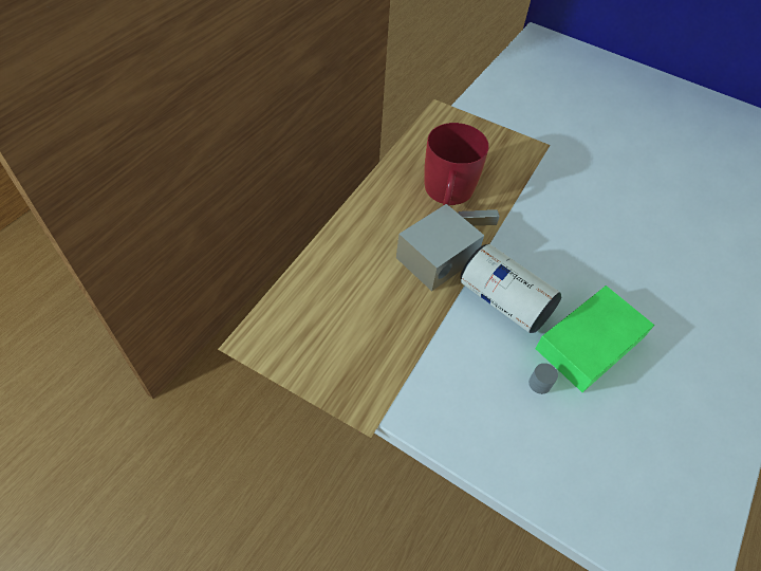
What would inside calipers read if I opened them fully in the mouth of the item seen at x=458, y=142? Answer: 3 inches
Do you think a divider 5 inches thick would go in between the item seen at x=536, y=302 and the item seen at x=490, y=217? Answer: No
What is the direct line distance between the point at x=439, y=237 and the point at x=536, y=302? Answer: 6 inches
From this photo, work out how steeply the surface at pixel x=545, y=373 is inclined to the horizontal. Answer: 0°
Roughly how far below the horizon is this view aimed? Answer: 54°
